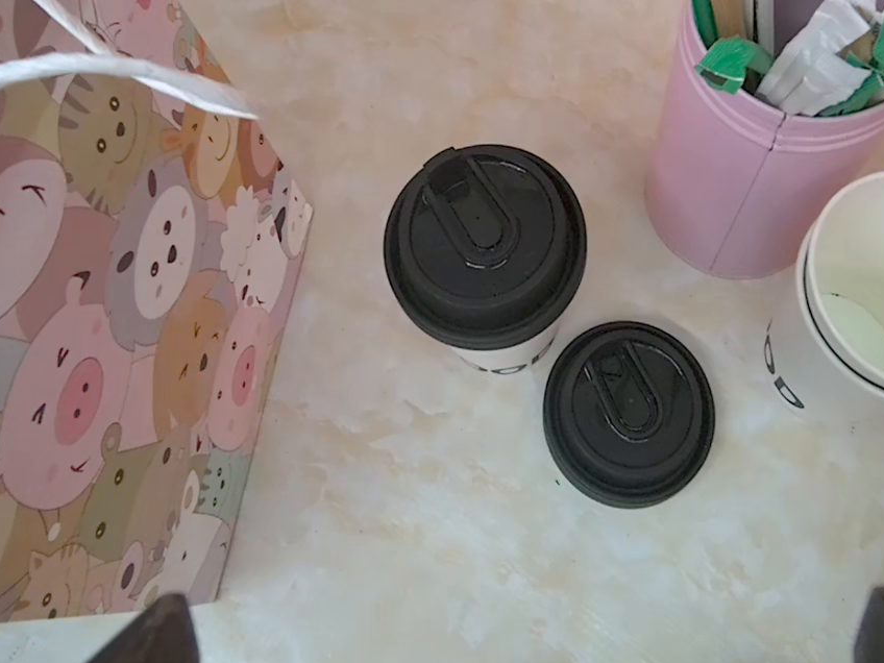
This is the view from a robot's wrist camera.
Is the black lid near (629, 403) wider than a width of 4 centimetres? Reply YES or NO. YES
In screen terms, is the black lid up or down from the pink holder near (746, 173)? down
